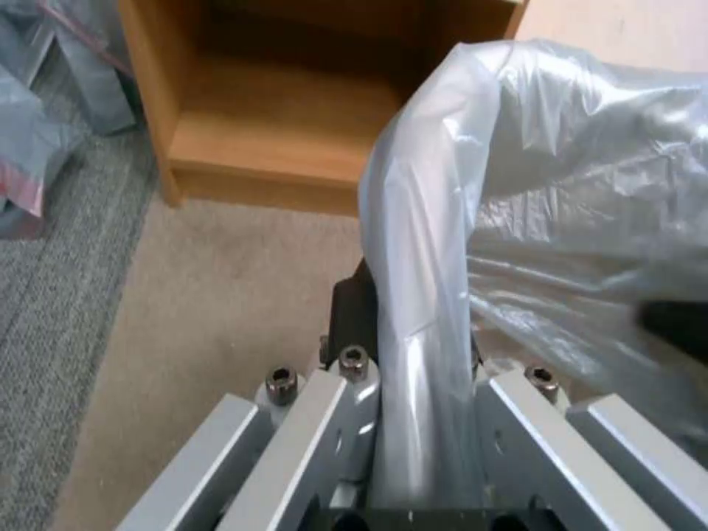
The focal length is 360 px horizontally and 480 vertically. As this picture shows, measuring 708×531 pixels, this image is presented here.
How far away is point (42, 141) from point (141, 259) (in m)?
0.150

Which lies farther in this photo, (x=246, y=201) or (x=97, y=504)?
(x=246, y=201)

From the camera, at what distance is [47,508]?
335mm

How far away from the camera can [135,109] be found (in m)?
0.553

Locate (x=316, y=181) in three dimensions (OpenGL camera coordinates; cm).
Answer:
(-5.0, 8.4, -48.7)

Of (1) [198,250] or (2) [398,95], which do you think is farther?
(2) [398,95]

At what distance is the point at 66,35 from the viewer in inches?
18.72

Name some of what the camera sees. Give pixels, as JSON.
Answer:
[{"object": "bag", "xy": [561, 184]}]

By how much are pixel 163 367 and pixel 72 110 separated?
14.62 inches

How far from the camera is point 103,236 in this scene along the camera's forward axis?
47.2cm

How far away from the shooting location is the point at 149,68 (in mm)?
389

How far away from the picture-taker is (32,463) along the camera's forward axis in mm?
351

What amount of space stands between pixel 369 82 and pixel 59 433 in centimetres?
53.5

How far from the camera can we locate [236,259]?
0.484 m

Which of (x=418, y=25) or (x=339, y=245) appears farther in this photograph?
(x=418, y=25)

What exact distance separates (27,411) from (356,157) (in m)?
0.433

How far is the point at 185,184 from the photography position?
494mm

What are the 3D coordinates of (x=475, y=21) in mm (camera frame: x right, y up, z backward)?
(146, 220, -437)
